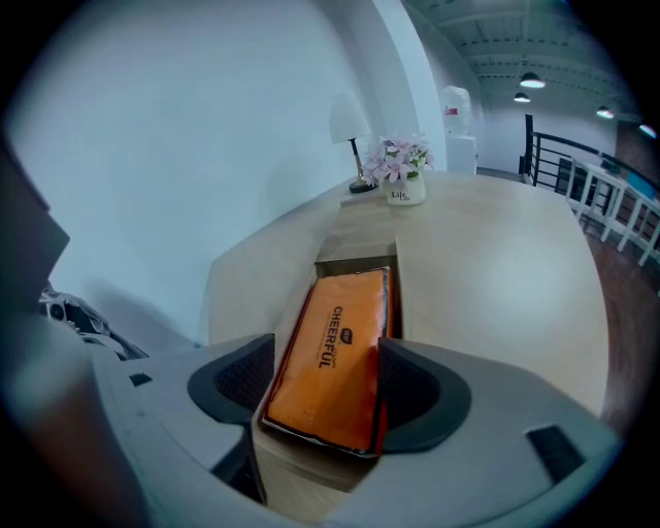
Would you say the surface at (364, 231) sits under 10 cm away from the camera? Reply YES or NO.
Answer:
NO.
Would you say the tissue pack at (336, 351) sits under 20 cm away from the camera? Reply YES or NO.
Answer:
YES.
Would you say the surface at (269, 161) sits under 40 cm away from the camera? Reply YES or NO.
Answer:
NO.
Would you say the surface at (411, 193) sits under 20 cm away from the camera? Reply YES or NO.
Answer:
NO.
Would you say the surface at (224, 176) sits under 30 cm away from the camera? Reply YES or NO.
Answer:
NO.
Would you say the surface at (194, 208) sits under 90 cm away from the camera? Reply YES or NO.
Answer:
YES.
